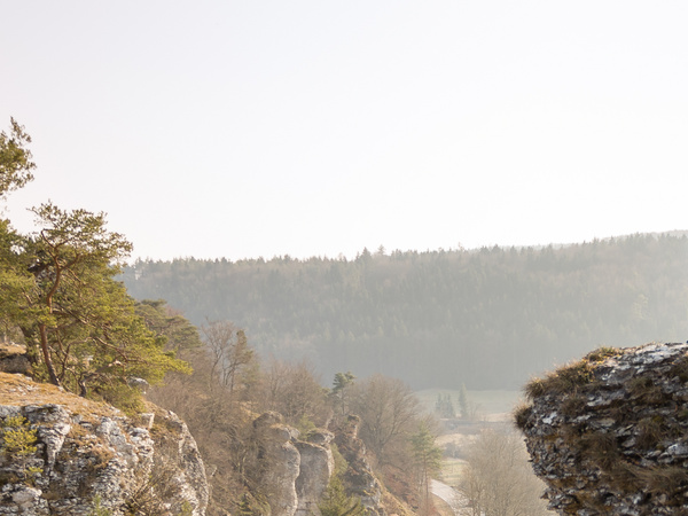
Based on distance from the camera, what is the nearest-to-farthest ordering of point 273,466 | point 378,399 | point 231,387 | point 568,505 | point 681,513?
1. point 681,513
2. point 568,505
3. point 273,466
4. point 231,387
5. point 378,399

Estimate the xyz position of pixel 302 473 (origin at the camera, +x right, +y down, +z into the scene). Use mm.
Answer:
(-2166, 12591, 47449)

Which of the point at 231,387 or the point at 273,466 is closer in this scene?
the point at 273,466

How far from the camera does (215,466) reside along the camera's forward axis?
41559 millimetres

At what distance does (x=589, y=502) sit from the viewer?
6835mm

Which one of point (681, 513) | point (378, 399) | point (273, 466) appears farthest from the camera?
point (378, 399)

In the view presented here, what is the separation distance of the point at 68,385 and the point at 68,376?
22 cm

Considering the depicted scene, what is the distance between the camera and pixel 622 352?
7566mm

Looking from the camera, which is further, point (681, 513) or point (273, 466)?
point (273, 466)

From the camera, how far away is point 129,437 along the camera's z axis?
13637 millimetres

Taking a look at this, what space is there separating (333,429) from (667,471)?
54.0 meters

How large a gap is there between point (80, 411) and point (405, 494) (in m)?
52.2

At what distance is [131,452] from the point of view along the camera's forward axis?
13.4m

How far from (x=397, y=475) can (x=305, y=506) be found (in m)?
18.0

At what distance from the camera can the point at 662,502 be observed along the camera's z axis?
598cm

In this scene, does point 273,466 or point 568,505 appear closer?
point 568,505

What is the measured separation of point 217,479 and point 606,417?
117 ft

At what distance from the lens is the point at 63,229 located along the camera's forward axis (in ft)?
60.3

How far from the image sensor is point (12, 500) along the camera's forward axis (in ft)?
39.2

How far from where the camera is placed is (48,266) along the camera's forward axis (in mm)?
18385

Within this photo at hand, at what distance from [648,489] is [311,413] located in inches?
2012

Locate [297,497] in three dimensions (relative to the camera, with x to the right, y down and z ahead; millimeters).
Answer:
(-2370, 13547, 45873)

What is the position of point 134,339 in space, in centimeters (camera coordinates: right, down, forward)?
(-446, 198, 1953)
